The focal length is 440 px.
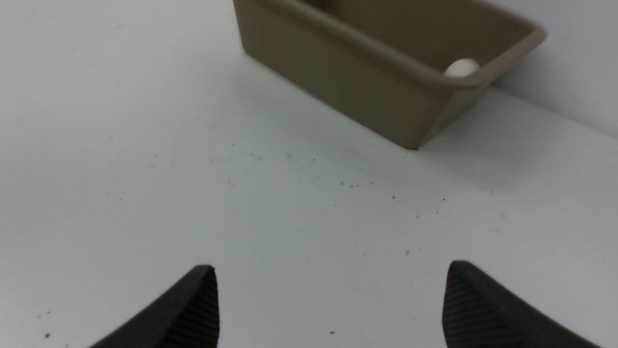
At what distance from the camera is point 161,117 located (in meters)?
0.397

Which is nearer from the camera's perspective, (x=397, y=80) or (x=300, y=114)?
(x=397, y=80)

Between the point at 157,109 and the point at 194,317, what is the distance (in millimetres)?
345

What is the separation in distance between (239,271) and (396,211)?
139 mm

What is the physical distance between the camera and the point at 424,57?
1.832 feet

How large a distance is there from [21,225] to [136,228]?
0.071 metres

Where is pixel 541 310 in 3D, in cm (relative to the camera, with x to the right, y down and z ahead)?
(15.6, 9.0, 30.8)

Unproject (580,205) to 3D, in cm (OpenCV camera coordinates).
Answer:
(24.3, 2.2, 40.8)

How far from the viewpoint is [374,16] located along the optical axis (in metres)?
0.580

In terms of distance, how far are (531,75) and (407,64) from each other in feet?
0.894

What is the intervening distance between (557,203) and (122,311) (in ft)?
1.207

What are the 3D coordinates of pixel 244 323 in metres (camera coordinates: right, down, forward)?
(-0.044, 0.084, 0.262)

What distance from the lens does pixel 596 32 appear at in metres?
0.483

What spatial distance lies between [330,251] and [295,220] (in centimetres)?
3.8

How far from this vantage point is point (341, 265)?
1.006ft

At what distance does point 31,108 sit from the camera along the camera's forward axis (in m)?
0.376

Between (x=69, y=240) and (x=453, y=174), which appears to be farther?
(x=453, y=174)

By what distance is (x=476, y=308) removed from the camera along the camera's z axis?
99 mm

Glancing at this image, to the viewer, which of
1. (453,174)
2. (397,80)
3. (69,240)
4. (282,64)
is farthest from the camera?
(282,64)

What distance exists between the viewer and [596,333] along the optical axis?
30.1 centimetres

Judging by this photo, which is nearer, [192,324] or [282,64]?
[192,324]

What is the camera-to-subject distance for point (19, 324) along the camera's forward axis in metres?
0.240

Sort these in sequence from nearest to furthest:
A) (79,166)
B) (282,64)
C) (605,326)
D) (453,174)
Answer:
1. (605,326)
2. (79,166)
3. (453,174)
4. (282,64)
